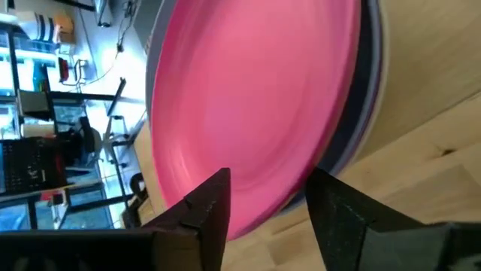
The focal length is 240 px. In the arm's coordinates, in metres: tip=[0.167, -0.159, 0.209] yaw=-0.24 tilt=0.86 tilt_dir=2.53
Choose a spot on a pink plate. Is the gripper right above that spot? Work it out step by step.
Pink plate: at (256, 63)
Spot straight below the gripper: (407, 142)
Gap right in the image ~ -0.045 m
Gap up in the image ~ 0.062 m
Image right, in the arm's axes = (cos(yaw), sin(yaw)) = (cos(-0.24), sin(-0.24)) = (0.971, -0.238)
Image up, in the arm's axes = (-sin(yaw), cos(yaw)) = (0.238, 0.971)
Move = gap right * image right + gap up * image up = -0.045 * (0.971, -0.238) + 0.062 * (0.238, 0.971) = (-0.029, 0.071) m
New position = tip + move = (0.167, -0.159) + (-0.029, 0.071) = (0.138, -0.088) m
Length of the move = sqrt((-0.029)**2 + 0.071**2) = 0.077 m
Lined up (within 0.02 m)? 0.077 >= 0.02, so no
